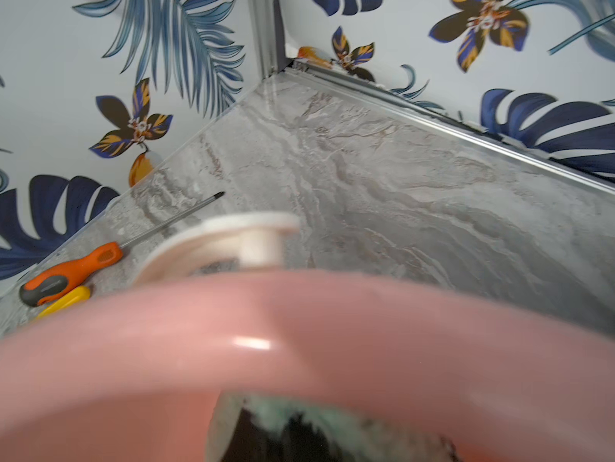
<question>Need depth of the surface at (515, 285) from the camera. Measure in inches. Digits only.</question>
<answer>12.0</answer>
<question>Is the surface at (116, 133) nearer to the point the photo was taken from than the surface at (274, 57)?</question>
<answer>yes</answer>
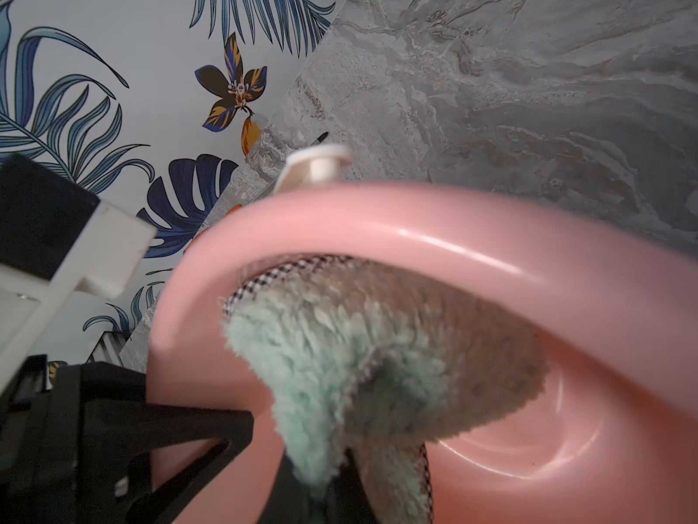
<question>Need depth of the surface at (267, 138) from the camera. Measure in inches. Digits only.</question>
<answer>17.7</answer>
<question>Is the surface at (559, 455) nearer to the point the photo was taken from than the surface at (57, 441)?</question>
<answer>no</answer>
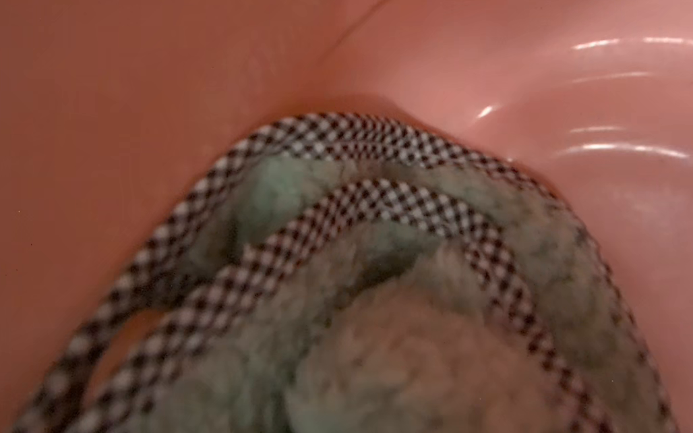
<question>Need depth of the surface at (234, 367) from the camera. Measure in inches. Digits only.</question>
<answer>2.9</answer>
